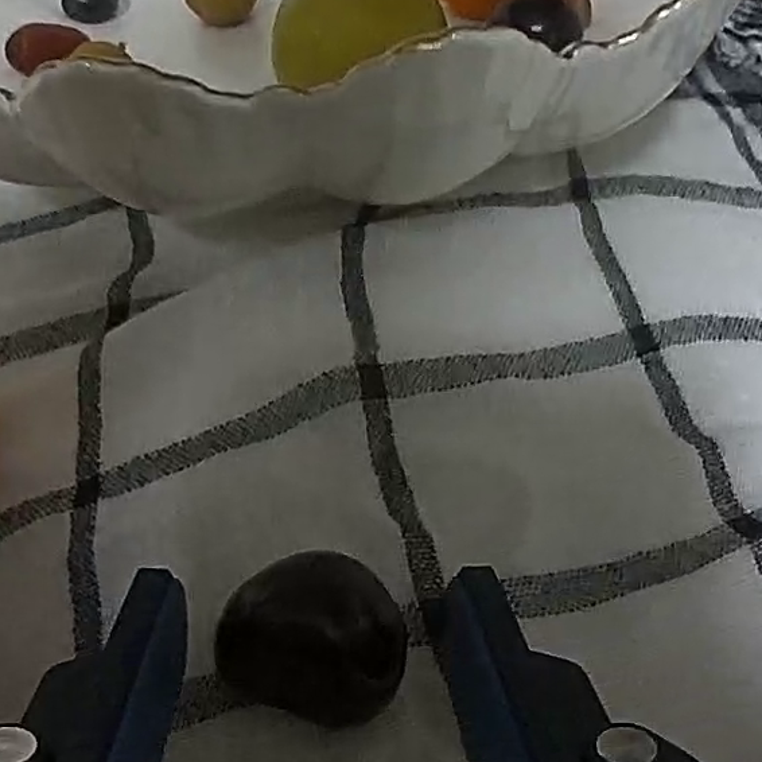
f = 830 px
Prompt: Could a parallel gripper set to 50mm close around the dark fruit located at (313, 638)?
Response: Yes

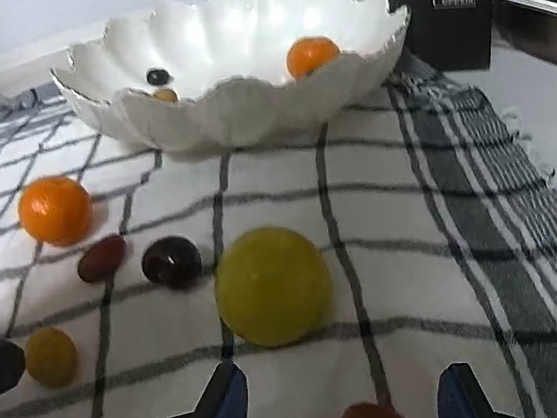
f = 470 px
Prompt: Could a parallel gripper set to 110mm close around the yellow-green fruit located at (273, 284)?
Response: Yes

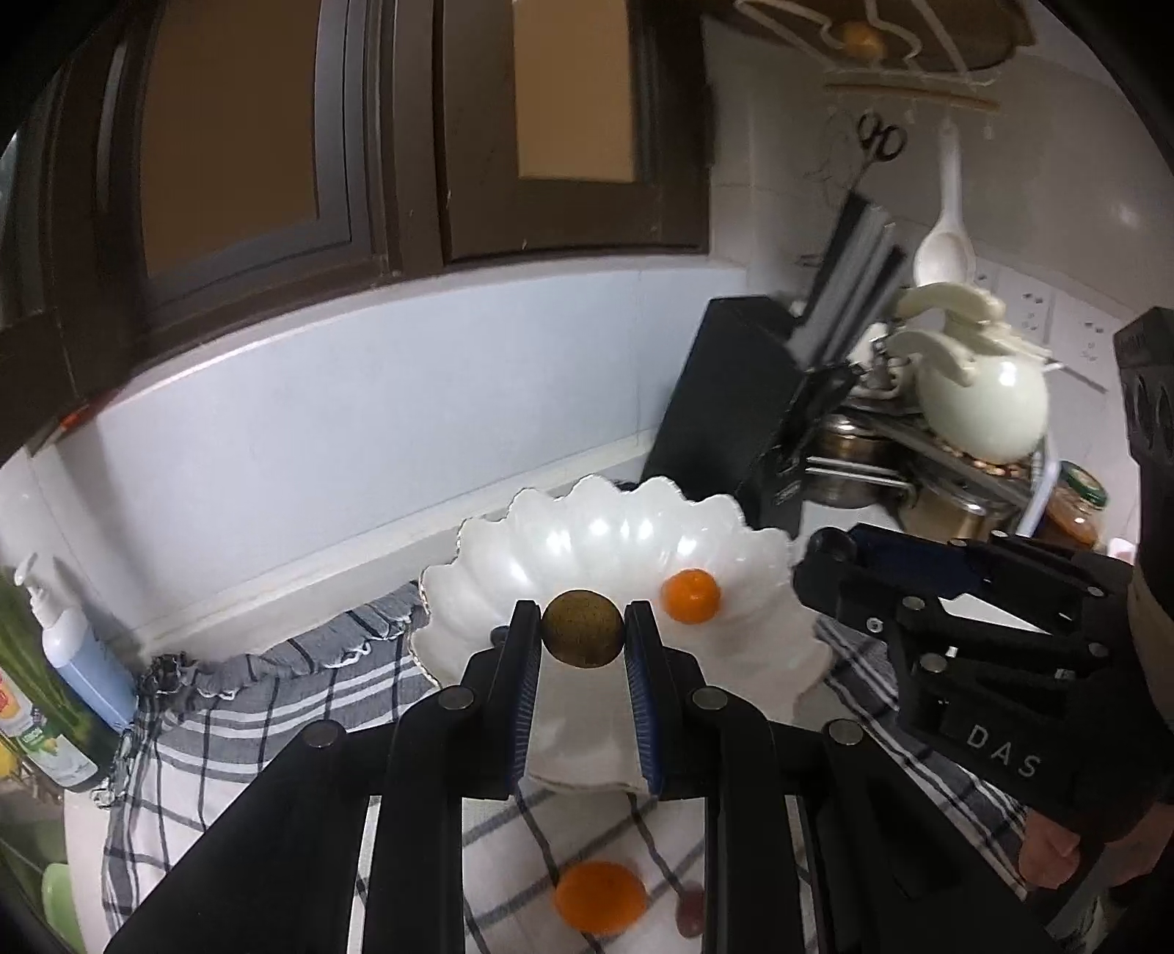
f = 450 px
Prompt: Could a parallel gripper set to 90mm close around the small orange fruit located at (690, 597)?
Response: Yes

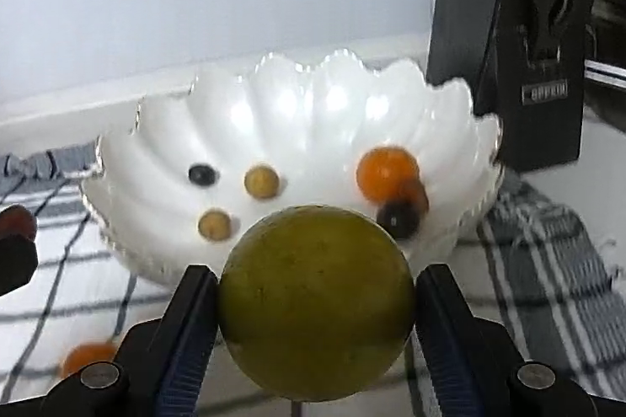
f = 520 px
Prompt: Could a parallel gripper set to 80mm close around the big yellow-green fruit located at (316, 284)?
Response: Yes

